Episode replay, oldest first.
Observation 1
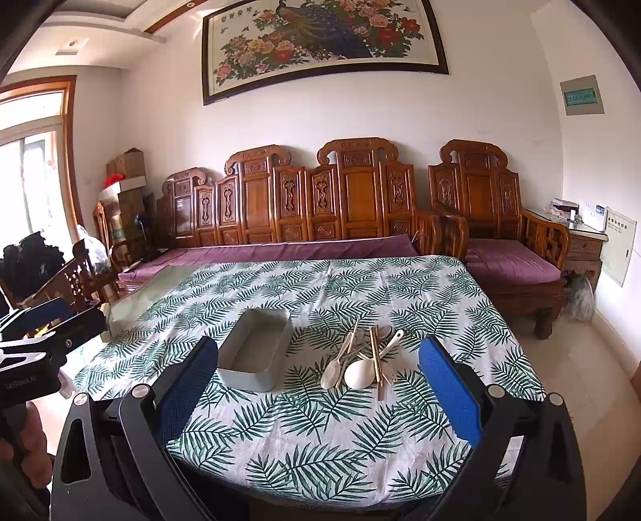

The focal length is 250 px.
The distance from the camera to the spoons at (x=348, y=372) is 42.4 centimetres.
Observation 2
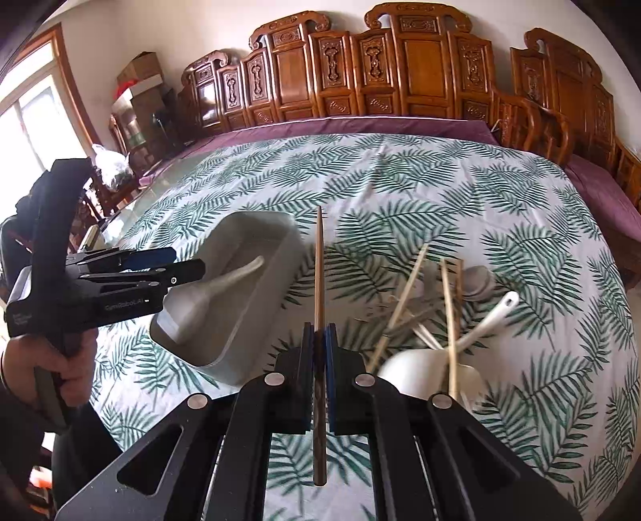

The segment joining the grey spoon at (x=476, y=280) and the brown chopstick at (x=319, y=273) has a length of 18.3 centimetres.
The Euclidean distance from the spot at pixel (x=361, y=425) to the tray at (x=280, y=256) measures 21.2 centimetres.
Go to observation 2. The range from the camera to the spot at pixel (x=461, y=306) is 23.0 centimetres.
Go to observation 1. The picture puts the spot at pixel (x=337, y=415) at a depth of 35.7 centimetres.
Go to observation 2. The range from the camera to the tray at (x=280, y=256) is 26.1 centimetres.
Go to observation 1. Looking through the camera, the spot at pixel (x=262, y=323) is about 59.9 centimetres away.
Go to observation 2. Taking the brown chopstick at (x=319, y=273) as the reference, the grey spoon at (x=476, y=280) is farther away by 6.3 centimetres.
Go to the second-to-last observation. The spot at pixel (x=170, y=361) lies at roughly 49.1 centimetres from the camera.
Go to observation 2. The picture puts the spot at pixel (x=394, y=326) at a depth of 23.4 centimetres.
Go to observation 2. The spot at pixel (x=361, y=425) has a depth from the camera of 6.6 centimetres.
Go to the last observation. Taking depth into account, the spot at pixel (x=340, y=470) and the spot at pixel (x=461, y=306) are 19.9 centimetres apart.
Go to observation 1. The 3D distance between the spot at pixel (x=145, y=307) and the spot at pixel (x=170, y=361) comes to 38.4 centimetres.
